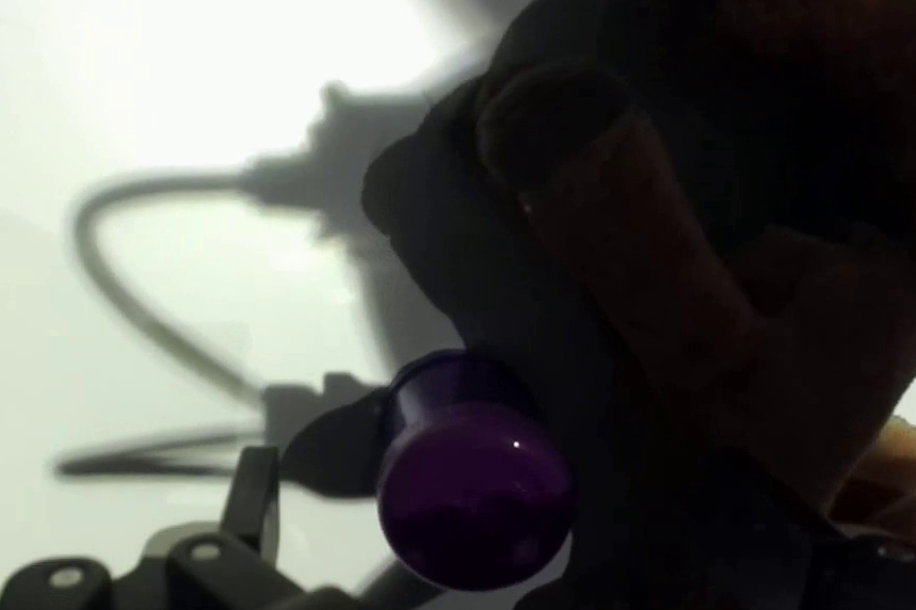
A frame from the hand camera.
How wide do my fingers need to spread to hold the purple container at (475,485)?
Roughly 42 millimeters
